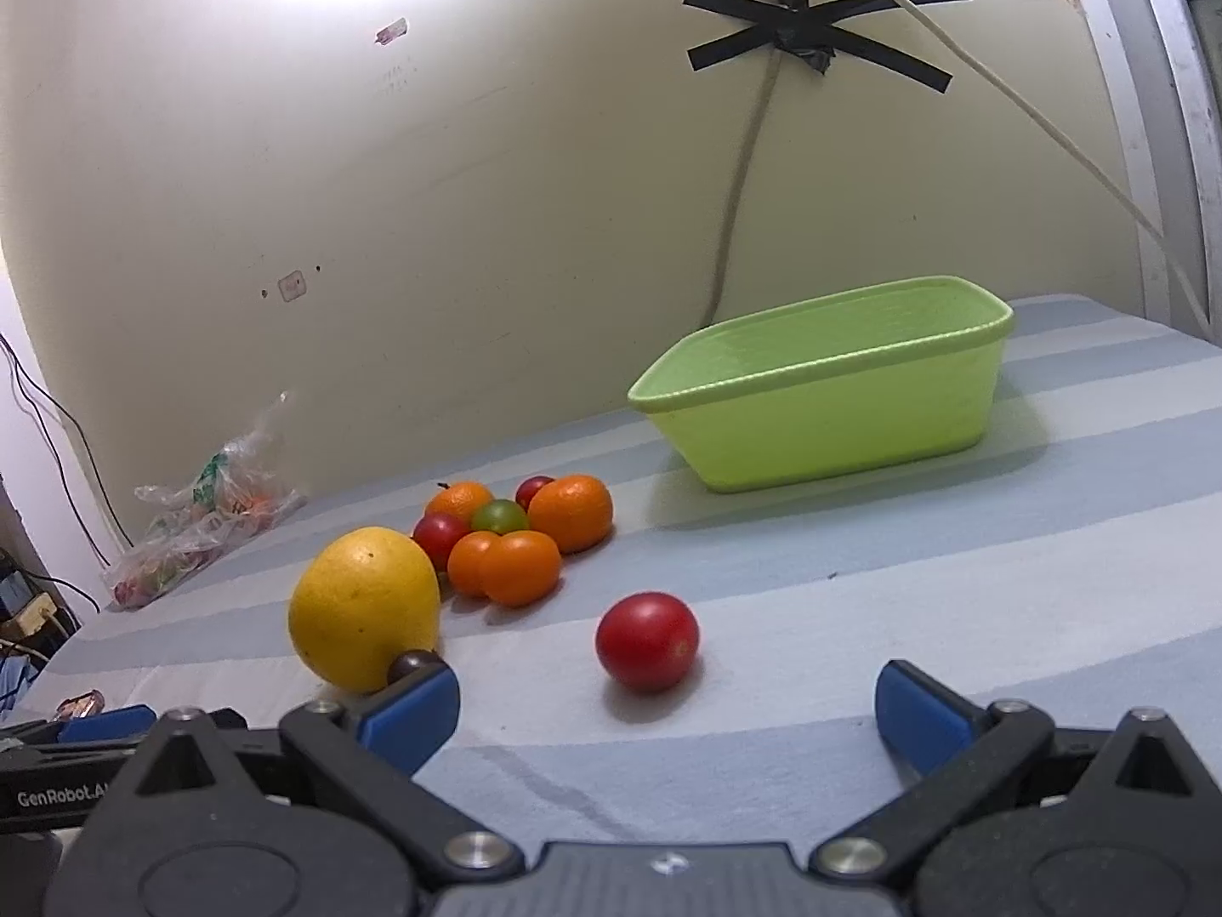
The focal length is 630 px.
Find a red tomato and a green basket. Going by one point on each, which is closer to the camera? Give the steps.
Red tomato: at (647, 640), depth ~ 17.6 cm
Green basket: at (838, 406), depth ~ 24.0 cm
Compare the depths: 17.6 < 24.0
Answer: red tomato
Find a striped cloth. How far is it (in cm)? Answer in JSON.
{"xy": [977, 586], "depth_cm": 17.4}
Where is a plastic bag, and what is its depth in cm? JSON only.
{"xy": [199, 517], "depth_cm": 55.6}
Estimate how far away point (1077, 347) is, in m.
0.317
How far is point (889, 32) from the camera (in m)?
0.356
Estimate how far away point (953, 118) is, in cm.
38.4
